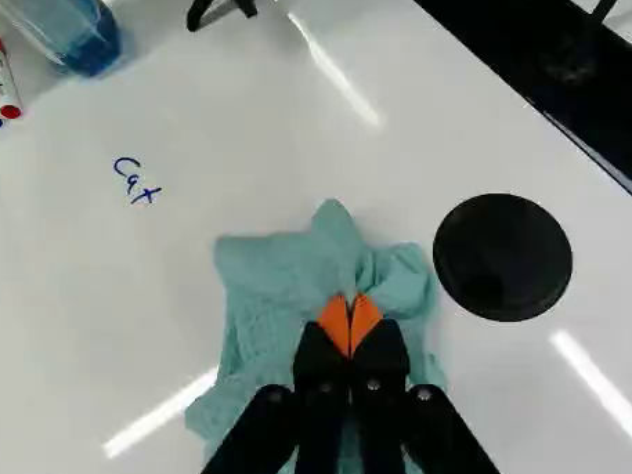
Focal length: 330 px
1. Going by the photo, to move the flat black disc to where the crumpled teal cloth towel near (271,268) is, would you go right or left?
left
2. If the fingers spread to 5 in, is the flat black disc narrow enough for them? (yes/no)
yes
